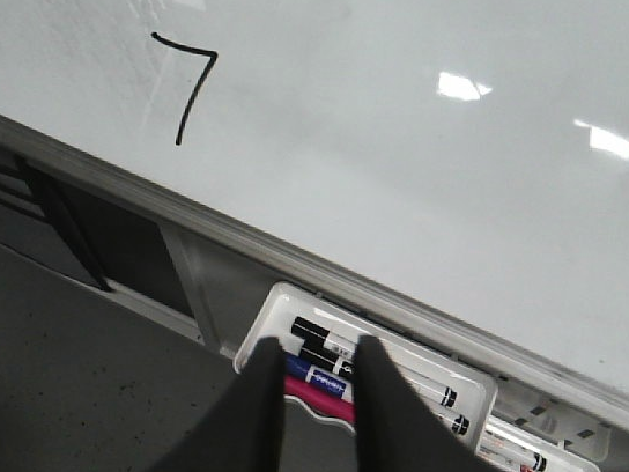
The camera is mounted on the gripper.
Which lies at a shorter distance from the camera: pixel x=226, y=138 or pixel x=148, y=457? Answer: pixel x=226, y=138
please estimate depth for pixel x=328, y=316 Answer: 0.483 m
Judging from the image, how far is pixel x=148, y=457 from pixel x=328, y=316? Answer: 0.765 m
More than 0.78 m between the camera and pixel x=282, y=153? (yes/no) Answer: no
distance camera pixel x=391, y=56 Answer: 0.290 m
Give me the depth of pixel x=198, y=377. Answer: 1.156 m
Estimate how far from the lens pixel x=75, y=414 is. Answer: 1.121 m
